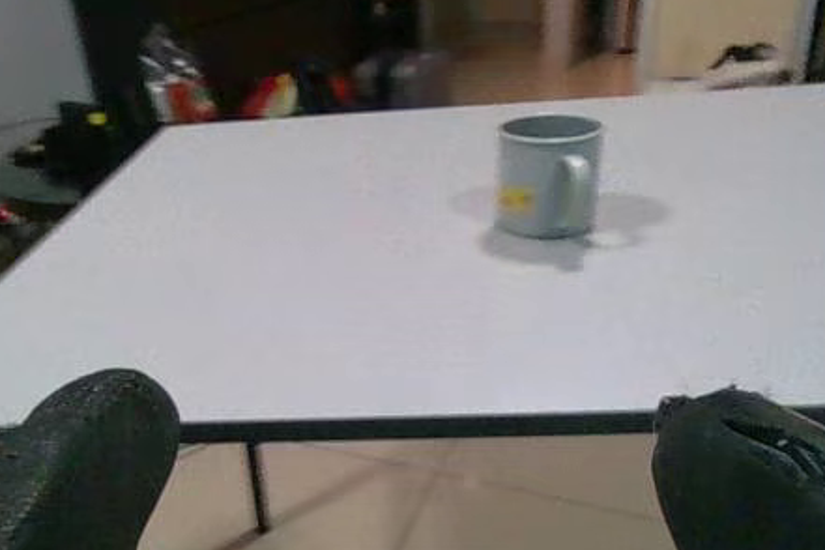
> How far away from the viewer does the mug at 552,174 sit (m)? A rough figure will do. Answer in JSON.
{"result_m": 0.50}
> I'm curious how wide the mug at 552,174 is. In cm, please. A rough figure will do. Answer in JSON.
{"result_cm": 7}
